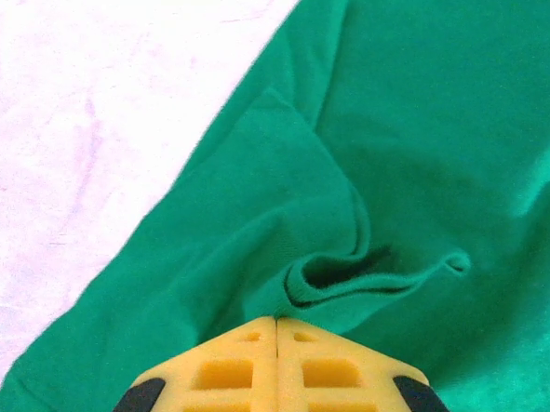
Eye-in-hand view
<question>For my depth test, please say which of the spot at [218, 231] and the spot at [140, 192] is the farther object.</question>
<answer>spot at [140, 192]</answer>
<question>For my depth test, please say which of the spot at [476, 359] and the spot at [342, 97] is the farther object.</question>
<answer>spot at [342, 97]</answer>
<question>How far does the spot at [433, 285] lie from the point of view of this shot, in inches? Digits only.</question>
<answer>5.2</answer>
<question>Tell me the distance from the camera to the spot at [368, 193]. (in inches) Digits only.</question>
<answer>5.5</answer>
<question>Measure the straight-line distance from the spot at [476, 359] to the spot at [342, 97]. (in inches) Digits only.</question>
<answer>4.2</answer>
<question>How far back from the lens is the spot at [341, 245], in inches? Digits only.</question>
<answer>5.2</answer>
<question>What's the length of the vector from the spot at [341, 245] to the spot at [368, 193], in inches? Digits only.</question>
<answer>0.9</answer>
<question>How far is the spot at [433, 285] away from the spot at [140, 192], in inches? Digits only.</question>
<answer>5.1</answer>
